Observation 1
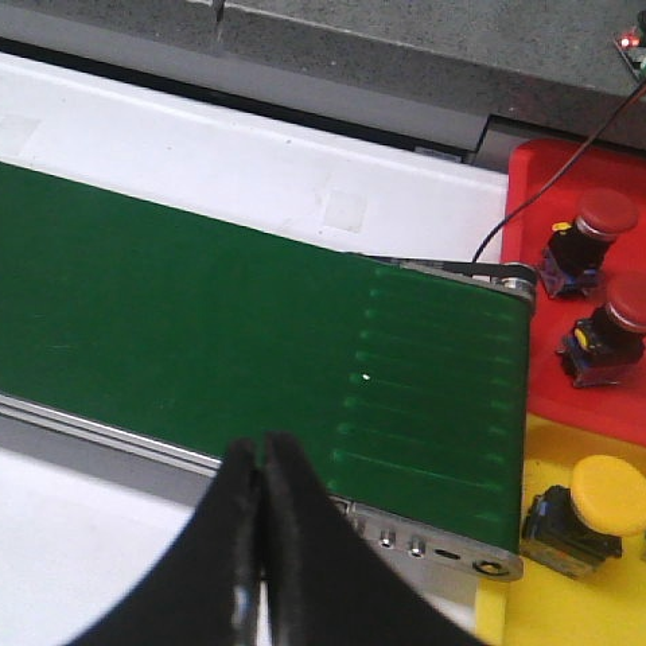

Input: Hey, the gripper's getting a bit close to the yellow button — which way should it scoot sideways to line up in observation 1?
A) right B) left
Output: A) right
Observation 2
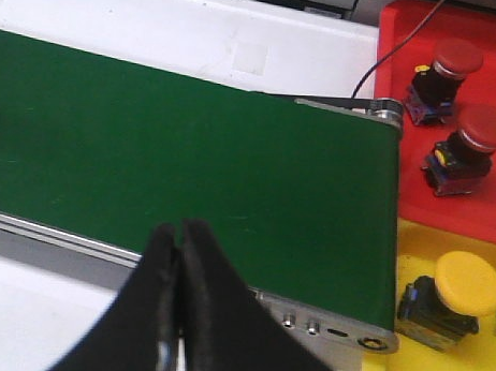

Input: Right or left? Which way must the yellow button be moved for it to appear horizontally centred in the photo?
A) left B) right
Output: A) left
